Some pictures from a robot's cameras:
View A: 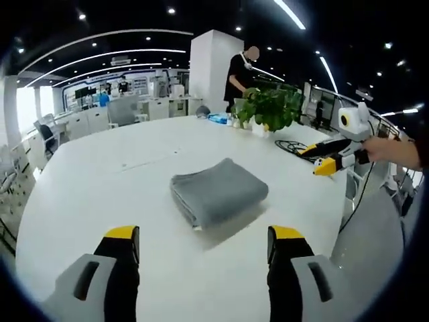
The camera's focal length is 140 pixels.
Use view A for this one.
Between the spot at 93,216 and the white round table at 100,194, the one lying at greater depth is the white round table at 100,194.
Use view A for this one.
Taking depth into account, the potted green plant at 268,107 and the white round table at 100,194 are 80 cm apart.
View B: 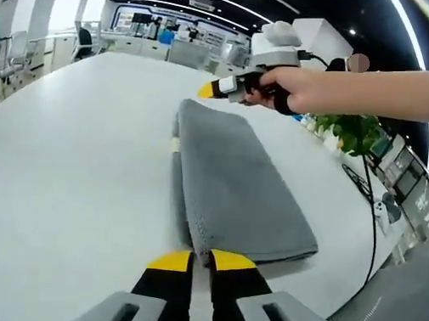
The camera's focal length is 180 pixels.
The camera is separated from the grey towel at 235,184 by 23 cm.
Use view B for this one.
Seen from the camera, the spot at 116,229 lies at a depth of 14 cm.
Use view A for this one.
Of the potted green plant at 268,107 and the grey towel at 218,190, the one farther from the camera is the potted green plant.
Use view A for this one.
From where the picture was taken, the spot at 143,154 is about 51 cm away.
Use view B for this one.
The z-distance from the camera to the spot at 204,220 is 16 cm.
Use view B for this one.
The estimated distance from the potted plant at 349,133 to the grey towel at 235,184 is 71 cm.
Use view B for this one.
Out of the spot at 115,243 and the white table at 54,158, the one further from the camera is the white table at 54,158.
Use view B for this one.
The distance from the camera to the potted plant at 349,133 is 63 cm.
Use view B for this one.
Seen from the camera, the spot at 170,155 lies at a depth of 26 cm.
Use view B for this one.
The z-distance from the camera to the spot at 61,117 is 22 cm.
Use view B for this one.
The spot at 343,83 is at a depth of 15 cm.
